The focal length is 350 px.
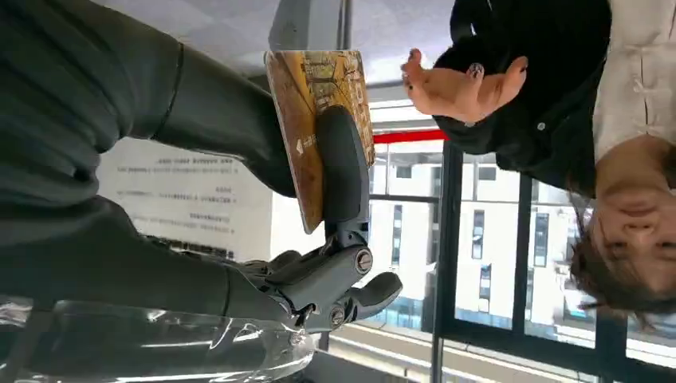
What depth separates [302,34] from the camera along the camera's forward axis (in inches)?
51.10

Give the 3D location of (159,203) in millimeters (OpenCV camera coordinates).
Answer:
(-2150, 107, 4111)

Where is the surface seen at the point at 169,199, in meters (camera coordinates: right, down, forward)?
(-1.977, 0.067, 4.015)

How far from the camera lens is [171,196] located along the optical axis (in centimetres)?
399.5

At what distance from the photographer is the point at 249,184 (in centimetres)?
342.5

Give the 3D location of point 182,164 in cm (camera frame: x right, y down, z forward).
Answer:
(-177.4, -33.5, 392.0)

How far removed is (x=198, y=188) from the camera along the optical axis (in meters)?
3.77

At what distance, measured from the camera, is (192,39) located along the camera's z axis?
2.62 m

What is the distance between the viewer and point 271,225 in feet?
10.75

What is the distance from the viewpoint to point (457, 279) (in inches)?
134.60

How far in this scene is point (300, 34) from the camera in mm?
1300

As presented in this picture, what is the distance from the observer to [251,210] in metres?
3.40
